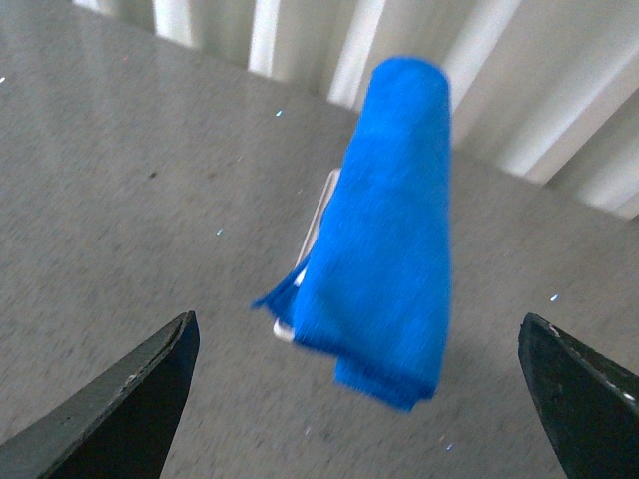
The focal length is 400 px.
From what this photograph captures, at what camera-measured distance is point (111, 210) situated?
16.48 inches

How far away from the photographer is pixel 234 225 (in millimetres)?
447

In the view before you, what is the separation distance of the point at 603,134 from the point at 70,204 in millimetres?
683

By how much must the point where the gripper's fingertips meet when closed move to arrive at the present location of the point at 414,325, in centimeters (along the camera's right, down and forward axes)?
(5.8, 3.4, 17.5)

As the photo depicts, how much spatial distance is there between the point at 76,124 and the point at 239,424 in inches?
16.33

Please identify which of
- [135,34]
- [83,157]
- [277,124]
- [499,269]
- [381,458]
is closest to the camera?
[381,458]

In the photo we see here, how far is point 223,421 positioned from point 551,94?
0.59 m

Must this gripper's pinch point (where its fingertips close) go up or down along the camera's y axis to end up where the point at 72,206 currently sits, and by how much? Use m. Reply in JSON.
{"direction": "up", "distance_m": 0.062}

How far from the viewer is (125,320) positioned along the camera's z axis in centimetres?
34.8

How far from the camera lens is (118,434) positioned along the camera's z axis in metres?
0.07

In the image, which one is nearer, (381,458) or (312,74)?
(381,458)

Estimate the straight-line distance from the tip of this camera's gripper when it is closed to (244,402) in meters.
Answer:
0.26

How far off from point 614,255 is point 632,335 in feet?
0.49

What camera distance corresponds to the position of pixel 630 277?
57.5 cm

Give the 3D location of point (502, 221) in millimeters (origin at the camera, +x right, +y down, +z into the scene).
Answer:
(271, -36, 584)

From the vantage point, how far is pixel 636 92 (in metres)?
0.49

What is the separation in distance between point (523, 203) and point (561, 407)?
2.021ft

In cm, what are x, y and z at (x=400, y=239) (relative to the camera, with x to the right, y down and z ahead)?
(6.4, -0.4, 31.0)

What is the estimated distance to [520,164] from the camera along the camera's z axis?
0.64m

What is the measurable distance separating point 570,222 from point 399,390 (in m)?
0.51

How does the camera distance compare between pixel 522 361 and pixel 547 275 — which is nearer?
pixel 522 361

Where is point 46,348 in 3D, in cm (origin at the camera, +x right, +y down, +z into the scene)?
(-22.0, 8.3, 31.8)

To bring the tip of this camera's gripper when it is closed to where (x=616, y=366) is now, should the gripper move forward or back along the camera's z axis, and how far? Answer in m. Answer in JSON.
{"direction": "back", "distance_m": 0.022}

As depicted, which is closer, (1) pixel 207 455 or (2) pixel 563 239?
(1) pixel 207 455

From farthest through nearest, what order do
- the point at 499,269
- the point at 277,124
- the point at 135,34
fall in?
the point at 135,34 > the point at 277,124 > the point at 499,269

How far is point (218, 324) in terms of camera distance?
0.37m

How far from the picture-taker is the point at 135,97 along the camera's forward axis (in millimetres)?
551
